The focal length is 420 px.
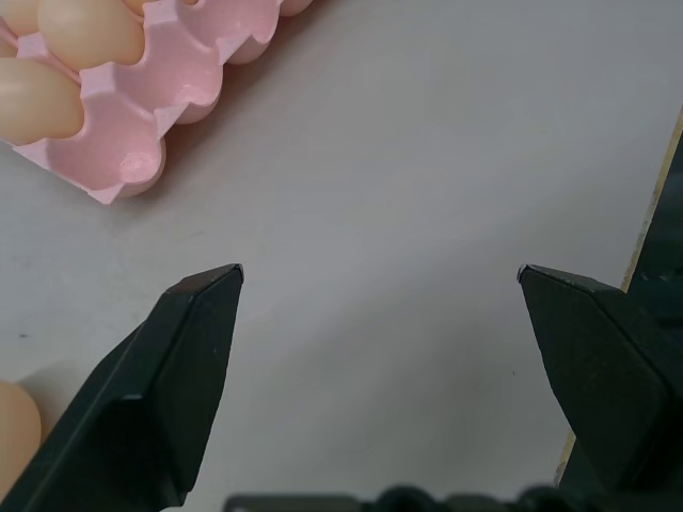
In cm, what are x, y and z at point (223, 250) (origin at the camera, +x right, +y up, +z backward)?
(-5.0, 0.3, -17.8)

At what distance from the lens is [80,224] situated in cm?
18.8

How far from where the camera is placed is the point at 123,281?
0.579 ft

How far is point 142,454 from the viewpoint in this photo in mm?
62

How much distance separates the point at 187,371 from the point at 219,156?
150mm

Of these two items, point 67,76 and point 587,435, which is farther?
point 67,76

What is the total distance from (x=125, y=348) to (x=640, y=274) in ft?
0.61

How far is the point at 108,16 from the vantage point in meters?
0.18

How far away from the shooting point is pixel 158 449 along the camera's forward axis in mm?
62

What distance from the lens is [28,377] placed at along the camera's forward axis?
0.16 meters

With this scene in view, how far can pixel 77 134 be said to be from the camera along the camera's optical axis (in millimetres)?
180

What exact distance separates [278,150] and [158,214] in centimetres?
6.1

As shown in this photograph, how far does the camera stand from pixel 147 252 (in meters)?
0.18

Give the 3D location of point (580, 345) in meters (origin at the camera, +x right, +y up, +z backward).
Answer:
(0.045, -0.016, -0.079)

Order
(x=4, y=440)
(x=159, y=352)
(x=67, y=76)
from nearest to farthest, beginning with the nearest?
1. (x=159, y=352)
2. (x=4, y=440)
3. (x=67, y=76)

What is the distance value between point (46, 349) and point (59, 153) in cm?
8.1

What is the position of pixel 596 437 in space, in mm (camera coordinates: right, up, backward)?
(45, -32, -74)

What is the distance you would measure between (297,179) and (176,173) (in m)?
0.06

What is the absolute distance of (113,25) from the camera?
0.18 meters

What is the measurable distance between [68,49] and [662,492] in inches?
9.43

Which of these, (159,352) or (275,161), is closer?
(159,352)

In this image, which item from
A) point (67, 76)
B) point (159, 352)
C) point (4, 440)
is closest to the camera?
point (159, 352)

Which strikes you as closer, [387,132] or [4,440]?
[4,440]
